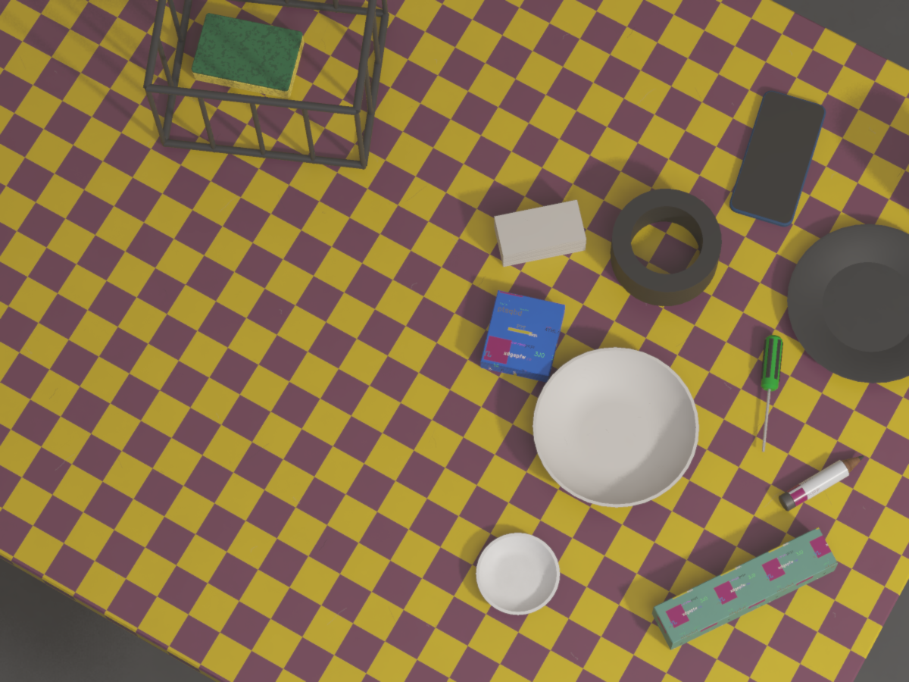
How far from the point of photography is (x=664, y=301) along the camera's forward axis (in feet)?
9.613

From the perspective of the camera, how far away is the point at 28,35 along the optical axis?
10.005 ft

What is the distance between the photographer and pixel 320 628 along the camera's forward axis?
284.6cm

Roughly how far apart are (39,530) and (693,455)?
684mm

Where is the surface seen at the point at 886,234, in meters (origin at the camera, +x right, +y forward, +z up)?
(0.460, 2.948, 0.113)

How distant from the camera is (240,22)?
3021 mm

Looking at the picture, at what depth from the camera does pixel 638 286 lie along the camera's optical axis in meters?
2.908

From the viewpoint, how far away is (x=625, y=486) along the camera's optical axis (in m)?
2.876

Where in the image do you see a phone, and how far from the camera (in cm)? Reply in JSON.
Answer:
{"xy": [777, 158], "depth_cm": 298.3}

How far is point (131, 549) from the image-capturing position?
2.874 meters

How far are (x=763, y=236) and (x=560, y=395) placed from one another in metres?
0.287

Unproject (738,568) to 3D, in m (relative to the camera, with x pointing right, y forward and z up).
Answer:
(0.290, 2.821, -0.232)

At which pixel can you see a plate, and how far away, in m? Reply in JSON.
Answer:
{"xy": [854, 302], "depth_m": 2.938}

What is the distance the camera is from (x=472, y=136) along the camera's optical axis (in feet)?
9.860

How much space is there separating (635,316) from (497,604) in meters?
0.347

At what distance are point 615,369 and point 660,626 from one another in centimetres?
27.7
